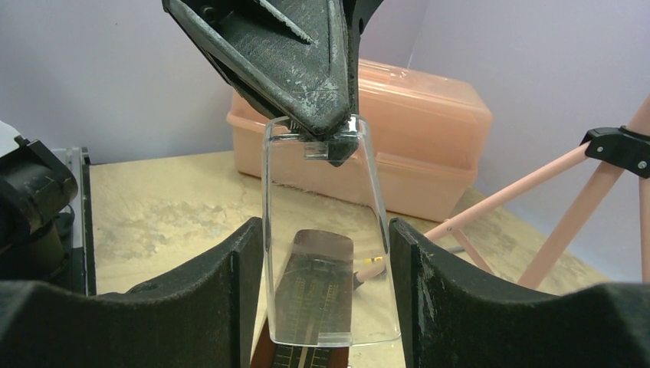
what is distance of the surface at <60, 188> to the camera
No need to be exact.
Around 32cm
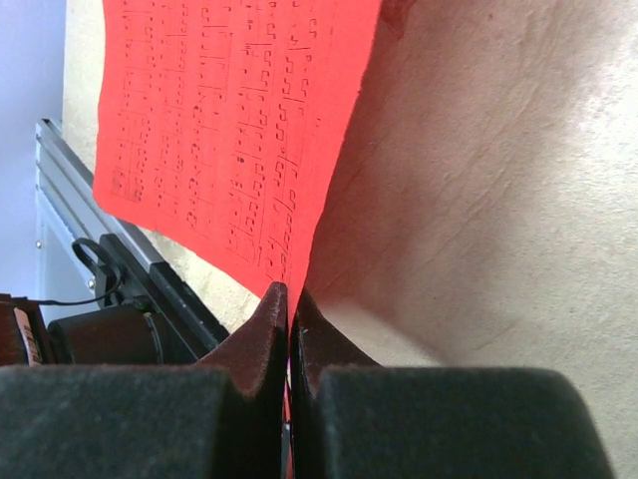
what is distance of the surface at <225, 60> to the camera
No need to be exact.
Around 21cm
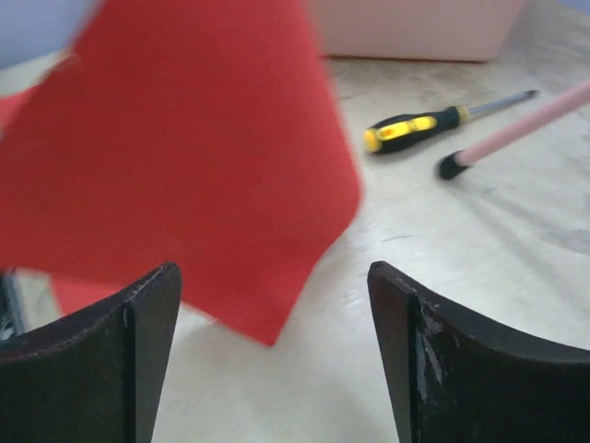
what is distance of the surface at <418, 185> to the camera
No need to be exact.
Around 35cm
